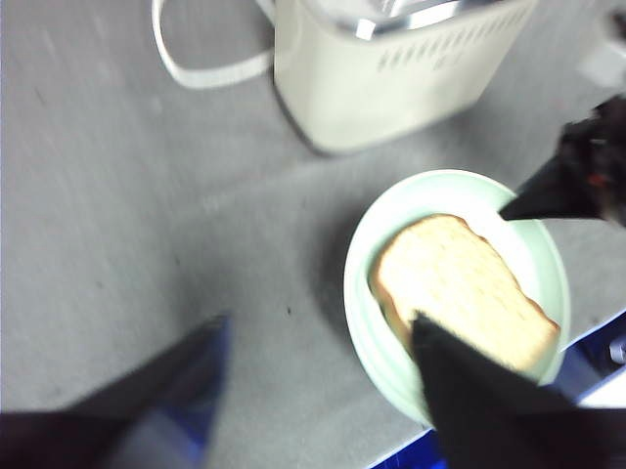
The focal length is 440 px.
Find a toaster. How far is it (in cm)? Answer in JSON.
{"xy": [370, 70], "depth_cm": 38.4}
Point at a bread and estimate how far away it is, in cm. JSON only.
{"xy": [440, 271], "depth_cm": 34.4}
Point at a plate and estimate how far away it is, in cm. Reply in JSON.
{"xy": [470, 195], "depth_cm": 37.5}
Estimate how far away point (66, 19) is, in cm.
57.0
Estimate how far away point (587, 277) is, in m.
0.487
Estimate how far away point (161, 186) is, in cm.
48.2
